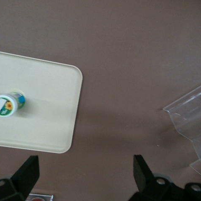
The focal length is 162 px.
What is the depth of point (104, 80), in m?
0.482
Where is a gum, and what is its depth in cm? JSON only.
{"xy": [6, 104], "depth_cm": 38.1}
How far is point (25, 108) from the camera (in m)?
0.468
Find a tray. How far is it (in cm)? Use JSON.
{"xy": [45, 125], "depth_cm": 48.3}
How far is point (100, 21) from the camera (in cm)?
45.3
